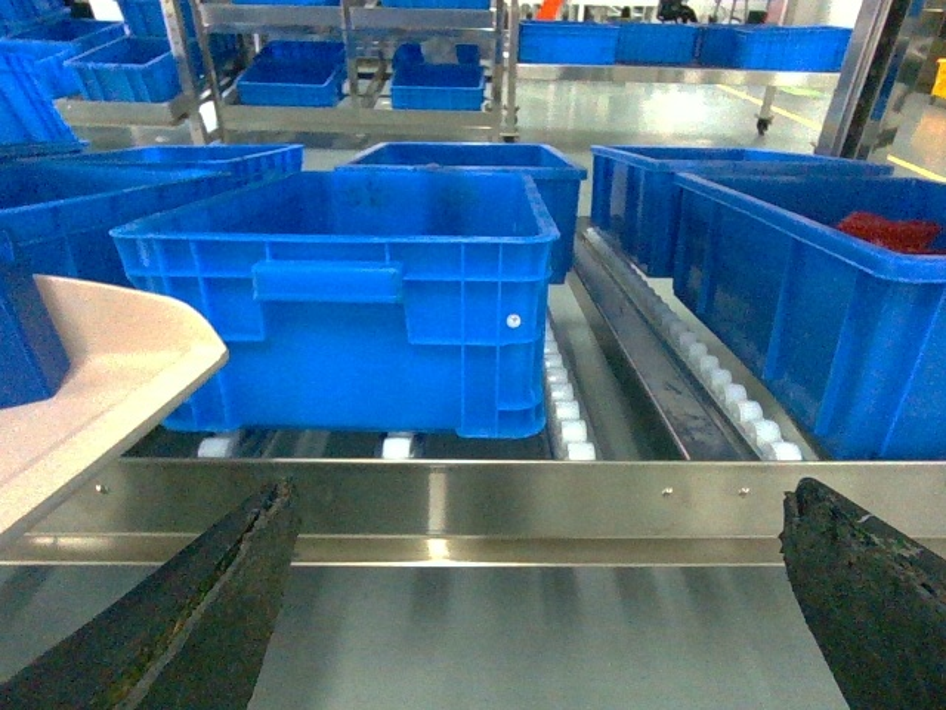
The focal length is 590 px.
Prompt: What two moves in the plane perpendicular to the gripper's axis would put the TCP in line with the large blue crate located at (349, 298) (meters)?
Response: Left 0.106 metres; down 0.090 metres

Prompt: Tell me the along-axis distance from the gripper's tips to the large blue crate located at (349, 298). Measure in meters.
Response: 0.296 metres

